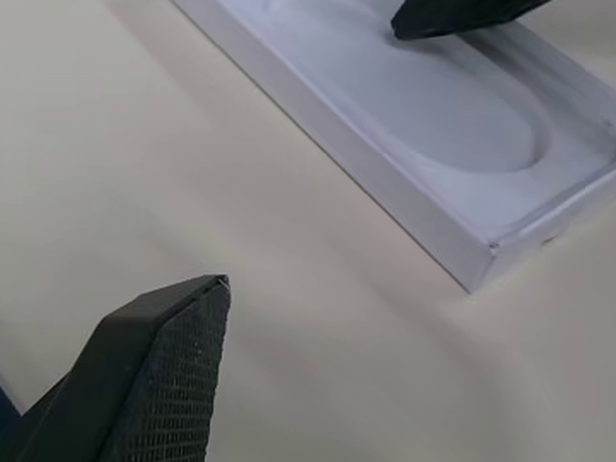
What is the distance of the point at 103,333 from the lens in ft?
0.26

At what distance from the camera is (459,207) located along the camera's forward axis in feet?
0.70

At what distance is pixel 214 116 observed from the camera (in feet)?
0.78

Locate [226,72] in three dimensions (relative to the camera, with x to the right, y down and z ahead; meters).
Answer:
(-0.030, -0.059, 0.254)

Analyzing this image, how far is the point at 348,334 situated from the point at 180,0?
16.3 cm

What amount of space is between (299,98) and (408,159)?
0.138ft

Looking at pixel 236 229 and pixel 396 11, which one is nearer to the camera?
pixel 236 229

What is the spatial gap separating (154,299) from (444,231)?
0.404 feet

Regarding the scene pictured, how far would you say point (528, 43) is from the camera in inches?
10.07

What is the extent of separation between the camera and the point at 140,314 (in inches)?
3.24

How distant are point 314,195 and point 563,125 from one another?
0.326ft

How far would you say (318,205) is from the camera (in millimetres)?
215

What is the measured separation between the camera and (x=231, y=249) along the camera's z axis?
0.660 feet

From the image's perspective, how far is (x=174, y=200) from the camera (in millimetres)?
212

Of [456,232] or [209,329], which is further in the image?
[456,232]

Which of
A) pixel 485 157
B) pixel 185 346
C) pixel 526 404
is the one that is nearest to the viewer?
pixel 185 346

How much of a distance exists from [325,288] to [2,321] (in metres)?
0.09

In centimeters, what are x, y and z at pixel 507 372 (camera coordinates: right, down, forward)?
(5.4, 3.9, 17.9)

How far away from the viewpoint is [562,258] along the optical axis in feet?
0.68

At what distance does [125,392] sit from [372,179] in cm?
15.7

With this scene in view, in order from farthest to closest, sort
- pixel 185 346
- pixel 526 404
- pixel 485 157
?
pixel 485 157 > pixel 526 404 > pixel 185 346

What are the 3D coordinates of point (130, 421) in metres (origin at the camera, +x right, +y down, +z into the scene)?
(-0.017, 0.018, 0.066)
